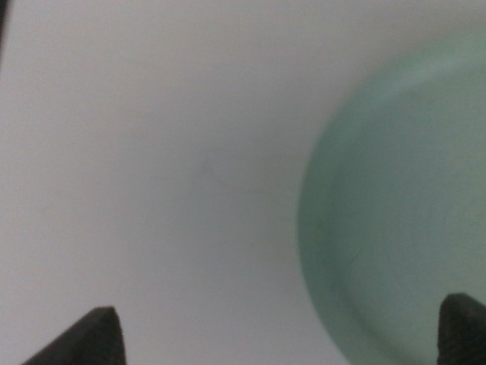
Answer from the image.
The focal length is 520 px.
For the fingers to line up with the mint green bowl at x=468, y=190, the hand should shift 9 cm to the right.
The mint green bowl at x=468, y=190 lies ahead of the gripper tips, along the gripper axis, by 13 cm.
